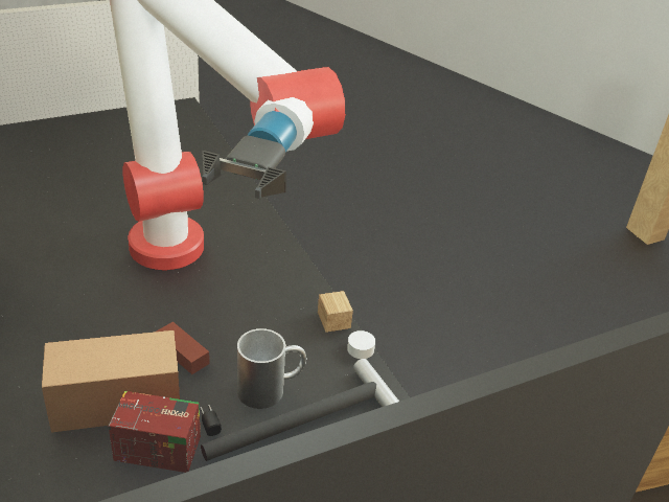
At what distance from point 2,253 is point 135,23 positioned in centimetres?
51.1

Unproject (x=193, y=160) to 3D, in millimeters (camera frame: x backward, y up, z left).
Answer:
(-1422, 162, 252)

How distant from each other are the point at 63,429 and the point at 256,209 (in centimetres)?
64.5

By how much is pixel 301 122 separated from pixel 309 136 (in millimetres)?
68

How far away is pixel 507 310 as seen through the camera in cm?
269.3

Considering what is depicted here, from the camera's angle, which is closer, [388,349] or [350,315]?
[350,315]

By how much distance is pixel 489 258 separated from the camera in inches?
114.71

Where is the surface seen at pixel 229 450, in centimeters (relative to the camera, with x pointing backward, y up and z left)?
(-114.6, -28.8, 15.2)

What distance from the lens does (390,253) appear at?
289.2 centimetres

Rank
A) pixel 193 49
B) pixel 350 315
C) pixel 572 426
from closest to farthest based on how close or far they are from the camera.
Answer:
1. pixel 572 426
2. pixel 193 49
3. pixel 350 315

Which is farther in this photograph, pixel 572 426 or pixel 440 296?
pixel 440 296

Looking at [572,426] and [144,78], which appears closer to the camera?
[572,426]

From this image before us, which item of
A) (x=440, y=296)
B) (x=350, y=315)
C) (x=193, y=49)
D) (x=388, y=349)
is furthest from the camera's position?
(x=440, y=296)

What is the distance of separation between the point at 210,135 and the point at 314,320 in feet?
2.22

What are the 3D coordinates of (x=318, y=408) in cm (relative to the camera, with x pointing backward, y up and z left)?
(-120.8, -24.0, 2.5)

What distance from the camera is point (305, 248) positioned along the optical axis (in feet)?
9.44

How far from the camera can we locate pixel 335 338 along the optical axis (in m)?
1.37

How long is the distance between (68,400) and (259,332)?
0.964ft

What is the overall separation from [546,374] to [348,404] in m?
0.65

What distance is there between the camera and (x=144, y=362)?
1155 millimetres

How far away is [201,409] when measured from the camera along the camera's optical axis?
1.20 metres

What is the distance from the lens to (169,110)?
4.497 feet

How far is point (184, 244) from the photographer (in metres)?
1.49
